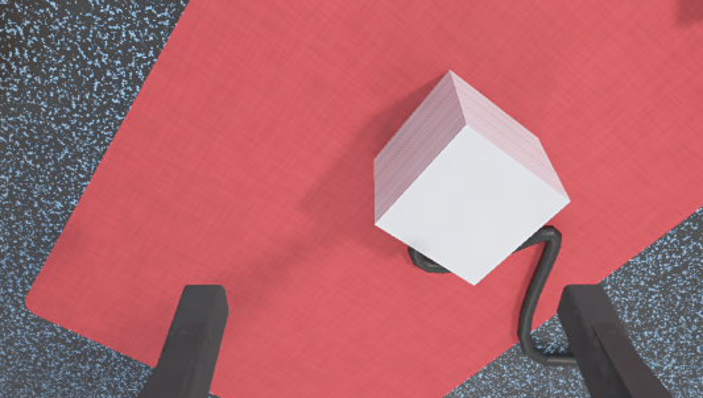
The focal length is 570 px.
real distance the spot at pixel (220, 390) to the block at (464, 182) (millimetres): 208
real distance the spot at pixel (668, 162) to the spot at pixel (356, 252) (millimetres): 137
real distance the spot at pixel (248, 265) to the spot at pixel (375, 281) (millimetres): 61
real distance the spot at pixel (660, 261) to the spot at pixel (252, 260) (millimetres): 190
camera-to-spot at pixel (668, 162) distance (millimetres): 233
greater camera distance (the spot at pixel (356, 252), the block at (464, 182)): spot at pixel (356, 252)
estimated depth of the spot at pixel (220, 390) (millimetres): 319
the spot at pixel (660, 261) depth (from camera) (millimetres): 261
